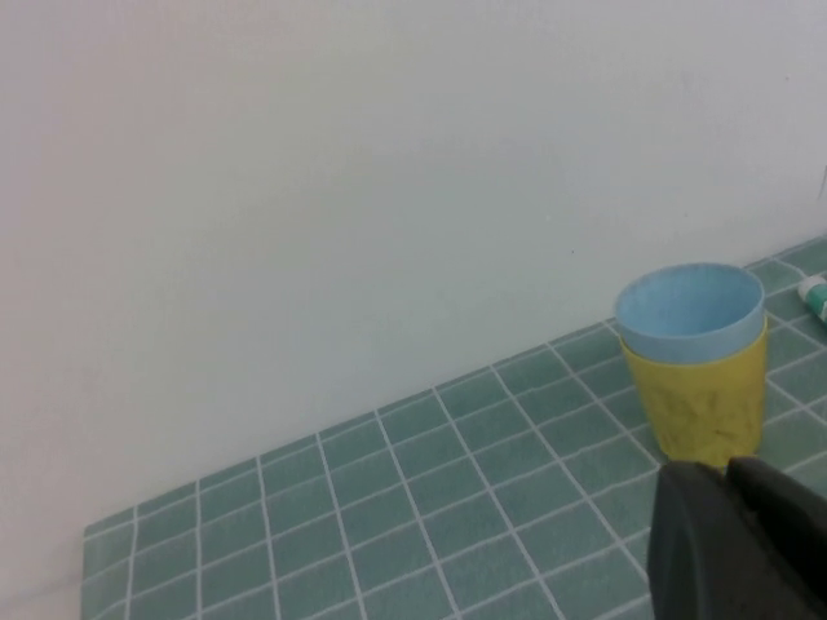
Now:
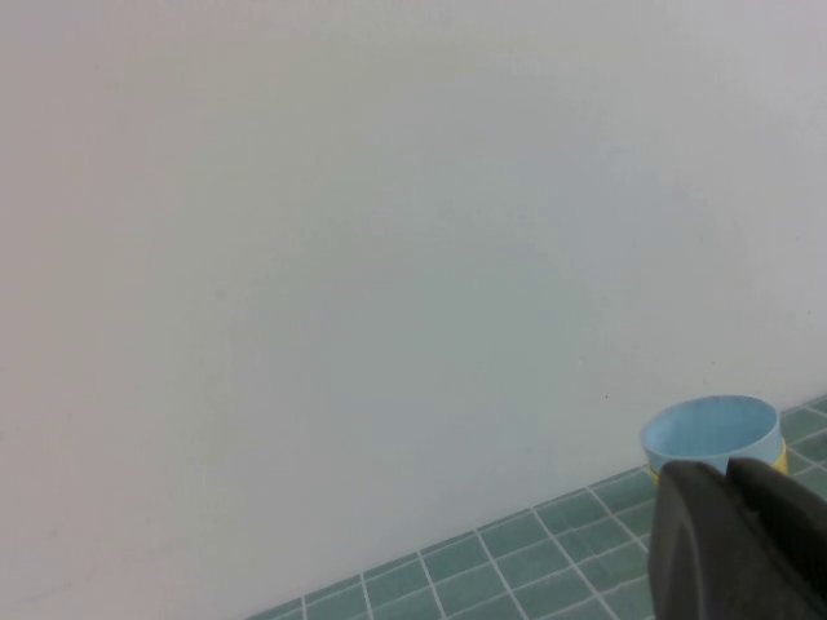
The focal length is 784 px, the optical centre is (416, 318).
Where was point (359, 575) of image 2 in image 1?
[315, 435]
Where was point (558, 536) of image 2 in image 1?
[519, 397]
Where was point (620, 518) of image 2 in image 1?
[582, 378]
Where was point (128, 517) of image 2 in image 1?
[65, 385]
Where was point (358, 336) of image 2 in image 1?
[307, 191]
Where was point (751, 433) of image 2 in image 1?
[732, 308]
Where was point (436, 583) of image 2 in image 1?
[394, 444]
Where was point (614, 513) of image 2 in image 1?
[575, 372]
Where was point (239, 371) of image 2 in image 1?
[175, 230]
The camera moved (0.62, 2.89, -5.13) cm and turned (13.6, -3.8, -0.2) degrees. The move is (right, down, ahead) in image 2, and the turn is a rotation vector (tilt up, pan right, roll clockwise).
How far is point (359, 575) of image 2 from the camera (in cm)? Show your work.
Same point in image 1: (315, 435)
Lens distortion: small
With the camera's turn undone = (315, 435) rotated by (-13.6, 3.8, 0.2) degrees = (362, 634)
Disparity in y = 634 − 575 = 59 px
Pixels from centre = 634 − 318 = 316 px
Depth = (focal length × move down − pixels from centre × move ahead) / disparity = (784 × 2.89 − 316 × (-5.13)) / 59 = (2265.76 − (-1621.08)) / 59 = 3886.84 / 59 = 65.9 cm
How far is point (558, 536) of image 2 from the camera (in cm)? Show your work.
Same point in image 1: (519, 397)
Lens distortion: small
With the camera's turn undone = (519, 397) rotated by (-13.6, 3.8, 0.2) degrees = (579, 596)
Disparity in y = 596 − 536 = 60 px
Pixels from centre = 596 − 318 = 278 px
Depth = (focal length × move down − pixels from centre × move ahead) / disparity = (784 × 2.89 − 278 × (-5.13)) / 60 = (2265.76 − (-1426.14)) / 60 = 3691.9 / 60 = 61.5 cm
